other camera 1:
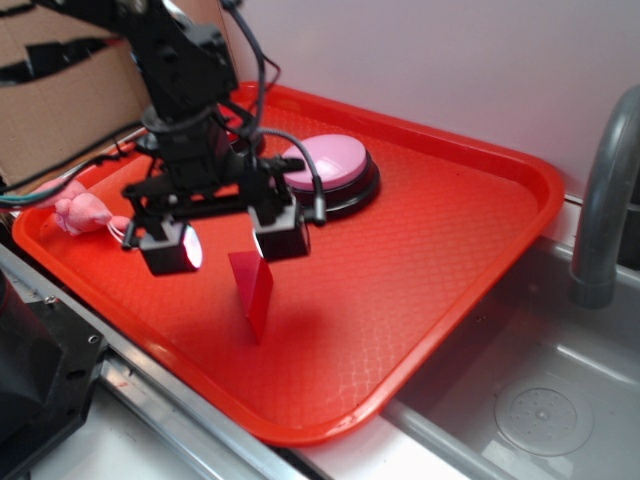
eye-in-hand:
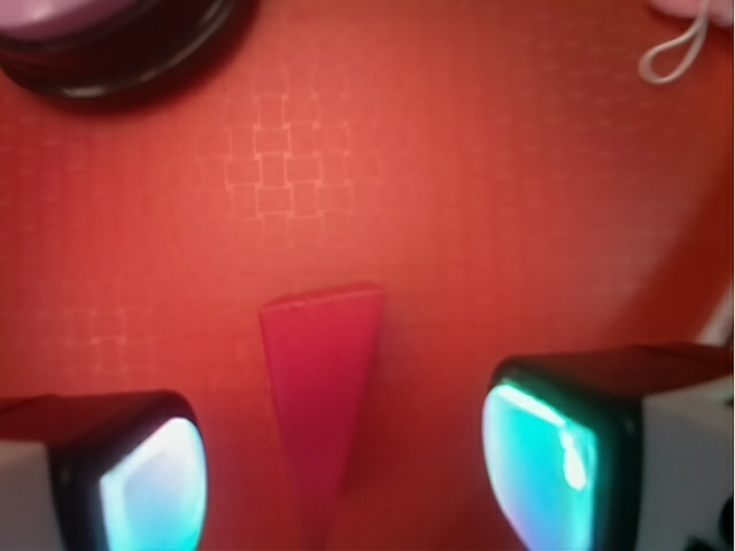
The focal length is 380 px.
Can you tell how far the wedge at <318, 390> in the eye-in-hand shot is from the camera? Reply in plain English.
The photo places the wedge at <318, 390> in the eye-in-hand shot at a depth of 3.1 inches.
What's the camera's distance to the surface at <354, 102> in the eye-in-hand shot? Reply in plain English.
Along the camera's viewing axis, the surface at <354, 102> in the eye-in-hand shot is 4.2 inches out.
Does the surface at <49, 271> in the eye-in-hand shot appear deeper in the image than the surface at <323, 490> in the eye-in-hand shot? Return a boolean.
true
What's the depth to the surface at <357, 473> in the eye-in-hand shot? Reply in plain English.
In camera coordinates, the surface at <357, 473> in the eye-in-hand shot has a depth of 4.2 inches.
